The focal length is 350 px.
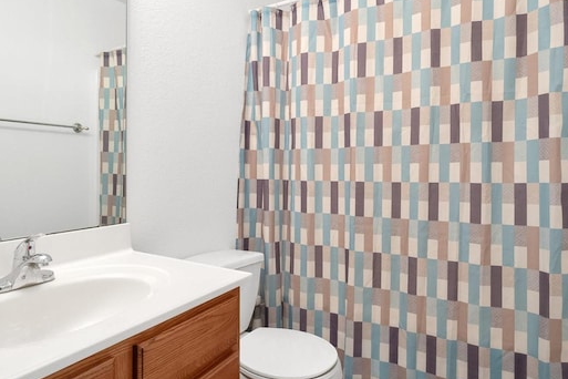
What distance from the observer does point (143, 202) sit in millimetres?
1399

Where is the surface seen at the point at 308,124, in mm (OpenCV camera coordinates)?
(119, -326, 1788)

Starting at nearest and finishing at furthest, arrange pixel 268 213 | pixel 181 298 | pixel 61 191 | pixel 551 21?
pixel 181 298 → pixel 61 191 → pixel 551 21 → pixel 268 213

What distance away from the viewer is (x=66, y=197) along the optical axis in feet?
3.74

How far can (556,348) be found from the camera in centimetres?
137

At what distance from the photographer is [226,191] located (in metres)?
1.83

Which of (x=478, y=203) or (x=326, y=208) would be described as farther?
(x=326, y=208)

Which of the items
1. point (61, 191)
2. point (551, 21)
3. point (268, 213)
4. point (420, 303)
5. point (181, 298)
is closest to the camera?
point (181, 298)

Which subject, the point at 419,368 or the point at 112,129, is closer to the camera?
the point at 112,129

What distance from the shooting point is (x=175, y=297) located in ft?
2.78

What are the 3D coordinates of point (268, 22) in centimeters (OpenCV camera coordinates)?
(-8, -87, 183)

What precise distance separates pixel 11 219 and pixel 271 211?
1.14 m

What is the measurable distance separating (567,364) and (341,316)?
2.78 feet

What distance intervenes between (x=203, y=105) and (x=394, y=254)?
1111 mm

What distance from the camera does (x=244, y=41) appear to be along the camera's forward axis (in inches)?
74.7

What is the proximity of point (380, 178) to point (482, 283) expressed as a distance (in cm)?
57

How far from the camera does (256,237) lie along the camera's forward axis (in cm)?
190

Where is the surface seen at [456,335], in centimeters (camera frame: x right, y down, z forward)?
(71, 61, 153)

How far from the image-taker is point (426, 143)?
1.53 metres

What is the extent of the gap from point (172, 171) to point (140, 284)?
2.05 feet

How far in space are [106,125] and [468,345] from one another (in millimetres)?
1664

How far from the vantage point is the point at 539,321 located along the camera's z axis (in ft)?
4.56
